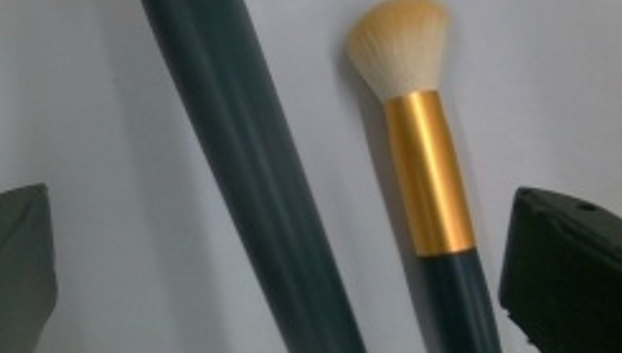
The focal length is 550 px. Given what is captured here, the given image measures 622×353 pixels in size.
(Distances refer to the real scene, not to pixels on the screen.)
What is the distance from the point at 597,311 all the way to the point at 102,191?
137 millimetres

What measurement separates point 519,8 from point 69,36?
0.484 feet

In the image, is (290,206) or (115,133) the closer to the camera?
(290,206)

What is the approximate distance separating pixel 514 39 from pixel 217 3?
0.424ft

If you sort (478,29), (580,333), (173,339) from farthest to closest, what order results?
(478,29) > (173,339) > (580,333)

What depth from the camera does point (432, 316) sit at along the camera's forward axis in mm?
168

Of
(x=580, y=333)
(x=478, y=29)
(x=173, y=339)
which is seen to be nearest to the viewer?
(x=580, y=333)

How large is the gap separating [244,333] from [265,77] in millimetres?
102

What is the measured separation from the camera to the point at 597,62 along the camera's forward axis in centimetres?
19.0

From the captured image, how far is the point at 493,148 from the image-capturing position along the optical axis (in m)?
0.18

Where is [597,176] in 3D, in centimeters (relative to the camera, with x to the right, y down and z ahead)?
(8.7, 0.0, 18.5)

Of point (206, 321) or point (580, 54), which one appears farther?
point (580, 54)

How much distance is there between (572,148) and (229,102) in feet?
0.45

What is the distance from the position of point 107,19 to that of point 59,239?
0.244 ft

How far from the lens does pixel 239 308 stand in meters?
0.17

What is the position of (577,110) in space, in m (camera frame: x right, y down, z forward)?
(0.082, -0.021, 0.187)

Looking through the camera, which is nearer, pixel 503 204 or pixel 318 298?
pixel 318 298

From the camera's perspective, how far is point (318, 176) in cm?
17.6

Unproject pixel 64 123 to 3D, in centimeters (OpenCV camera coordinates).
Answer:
(-8.0, -1.7, 16.9)

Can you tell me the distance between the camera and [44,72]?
0.560 feet

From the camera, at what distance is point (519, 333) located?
0.18 m

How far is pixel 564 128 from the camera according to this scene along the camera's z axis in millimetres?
186

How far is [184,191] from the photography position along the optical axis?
0.562 feet
